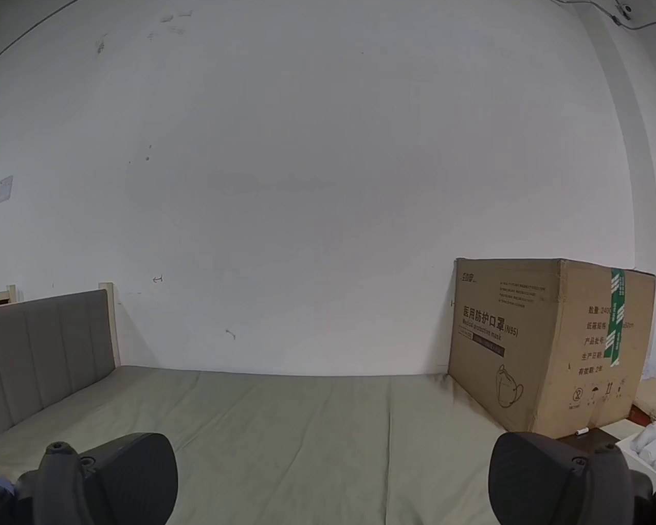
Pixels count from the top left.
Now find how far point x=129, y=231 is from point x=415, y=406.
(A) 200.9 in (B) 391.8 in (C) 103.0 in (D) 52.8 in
(D) 52.8 in

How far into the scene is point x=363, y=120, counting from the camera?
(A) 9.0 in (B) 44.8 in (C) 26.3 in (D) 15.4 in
(B) 44.8 in

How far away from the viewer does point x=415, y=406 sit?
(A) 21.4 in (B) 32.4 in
(B) 32.4 in

